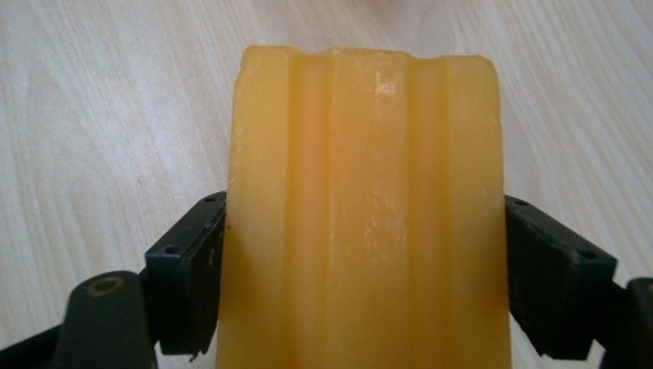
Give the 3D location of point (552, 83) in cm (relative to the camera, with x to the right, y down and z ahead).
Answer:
(11.3, -5.1, 16.6)

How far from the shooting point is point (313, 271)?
0.255 feet

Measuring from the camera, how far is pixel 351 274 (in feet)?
0.253

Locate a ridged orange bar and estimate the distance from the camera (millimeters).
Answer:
[365,208], 79 millimeters

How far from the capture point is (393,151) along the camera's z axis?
0.081 metres

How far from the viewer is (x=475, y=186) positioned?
0.081 m

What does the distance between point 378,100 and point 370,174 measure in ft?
0.060

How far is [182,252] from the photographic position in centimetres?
6.4

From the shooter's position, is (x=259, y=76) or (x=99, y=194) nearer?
(x=259, y=76)

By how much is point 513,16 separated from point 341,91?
0.461 ft

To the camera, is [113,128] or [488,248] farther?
[113,128]

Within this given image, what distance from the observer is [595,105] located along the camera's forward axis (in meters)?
0.167

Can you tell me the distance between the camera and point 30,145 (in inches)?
5.50

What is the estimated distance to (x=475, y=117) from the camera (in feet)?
0.271

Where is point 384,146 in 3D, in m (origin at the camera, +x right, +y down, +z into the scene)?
(0.014, -0.009, 0.081)

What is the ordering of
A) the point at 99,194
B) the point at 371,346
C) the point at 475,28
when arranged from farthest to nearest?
1. the point at 475,28
2. the point at 99,194
3. the point at 371,346

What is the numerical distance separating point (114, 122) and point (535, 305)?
6.44 inches

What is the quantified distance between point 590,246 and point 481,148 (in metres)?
0.030
